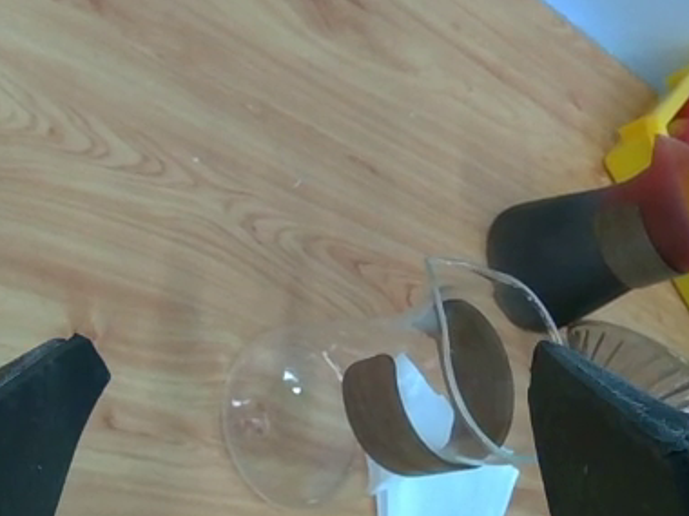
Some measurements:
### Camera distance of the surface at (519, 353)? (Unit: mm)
284 mm

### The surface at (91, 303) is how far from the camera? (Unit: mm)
331 mm

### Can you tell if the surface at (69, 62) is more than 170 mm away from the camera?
yes

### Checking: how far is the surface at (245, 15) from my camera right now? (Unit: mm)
450 mm

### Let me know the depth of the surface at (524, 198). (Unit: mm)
583 mm

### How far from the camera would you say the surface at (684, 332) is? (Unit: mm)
681 mm

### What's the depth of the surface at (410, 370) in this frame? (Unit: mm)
278 mm

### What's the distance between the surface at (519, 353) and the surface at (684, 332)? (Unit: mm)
459 mm

